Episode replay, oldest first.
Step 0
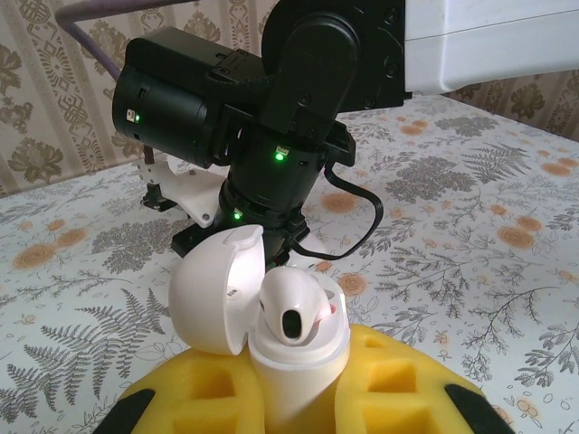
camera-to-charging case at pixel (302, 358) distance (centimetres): 6.3
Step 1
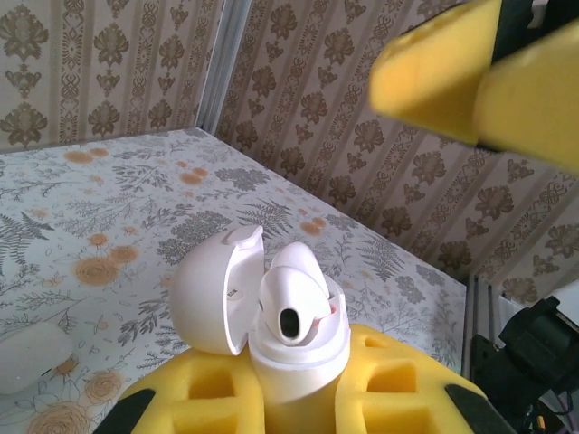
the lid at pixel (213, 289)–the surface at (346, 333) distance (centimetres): 2.8
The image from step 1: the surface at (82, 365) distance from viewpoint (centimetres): 31.0
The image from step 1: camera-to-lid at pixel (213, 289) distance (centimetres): 6.4
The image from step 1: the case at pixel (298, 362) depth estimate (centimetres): 6.3
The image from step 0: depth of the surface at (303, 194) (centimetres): 23.0
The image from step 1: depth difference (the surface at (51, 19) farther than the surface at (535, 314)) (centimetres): 11.0
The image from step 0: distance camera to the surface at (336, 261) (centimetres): 39.1
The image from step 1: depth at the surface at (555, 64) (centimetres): 7.3
